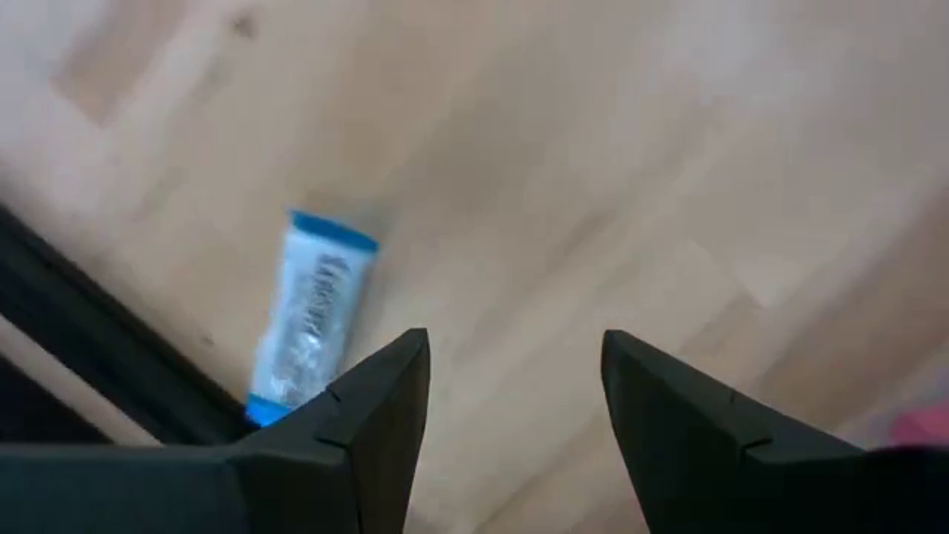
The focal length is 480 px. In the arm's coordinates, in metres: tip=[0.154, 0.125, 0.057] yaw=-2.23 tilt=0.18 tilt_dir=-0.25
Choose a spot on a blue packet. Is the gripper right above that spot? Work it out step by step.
Blue packet: pixel (309, 322)
Where the gripper would land: (519, 288)
Gap right in the image ~ -0.075 m
Gap up in the image ~ -0.010 m
Image right, in the arm's axes = (cos(yaw), sin(yaw)) = (cos(-2.23), sin(-2.23)) = (-0.612, -0.790)
Image up, in the arm's axes = (-sin(yaw), cos(yaw)) = (0.790, -0.612)
Move = gap right * image right + gap up * image up = -0.075 * (-0.612, -0.790) + (-0.010) * (0.790, -0.612) = (0.038, 0.065) m
New position = tip + move = (0.154, 0.125) + (0.038, 0.065) = (0.192, 0.190) m
Length of the move = sqrt(0.038**2 + 0.065**2) = 0.075 m
Lined up (within 0.02 m)? 0.075 >= 0.02, so no
